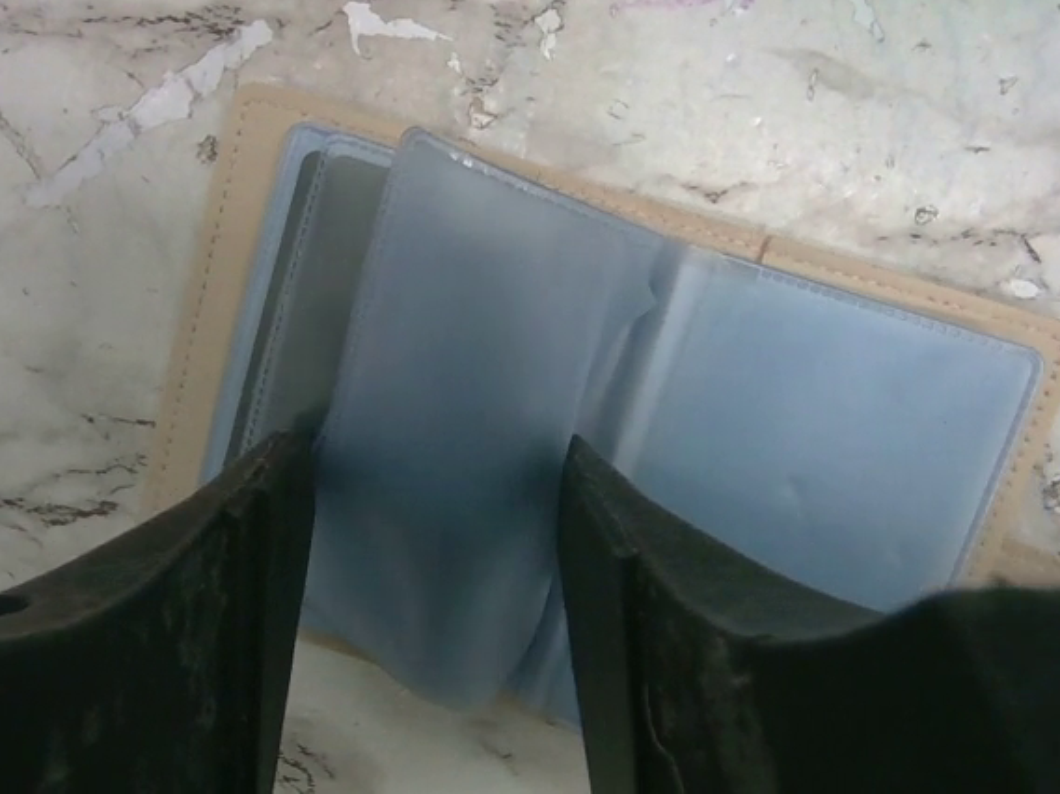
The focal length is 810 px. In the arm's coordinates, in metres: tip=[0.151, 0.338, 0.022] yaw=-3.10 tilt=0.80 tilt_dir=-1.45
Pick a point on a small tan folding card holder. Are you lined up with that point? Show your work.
Small tan folding card holder: pixel (457, 308)
Going straight down, the gripper lands at: (432, 451)
Offset right in the image ≈ 0.005 m
Offset up in the image ≈ 0.027 m
Image right, in the arm's axes = (cos(yaw), sin(yaw)) = (cos(-3.10), sin(-3.10)) = (-0.999, -0.042)
Image up, in the arm's axes = (-sin(yaw), cos(yaw)) = (0.042, -0.999)
Move = offset right * image right + offset up * image up = 0.005 * (-0.999, -0.042) + 0.027 * (0.042, -0.999) = (-0.004, -0.027) m
Target = tip + move = (0.151, 0.338) + (-0.004, -0.027) = (0.147, 0.311) m
Length of the move = sqrt((-0.004)^2 + (-0.027)^2) = 0.027 m
Lined up (within 0.02 m)? 0.027 >= 0.02, so no
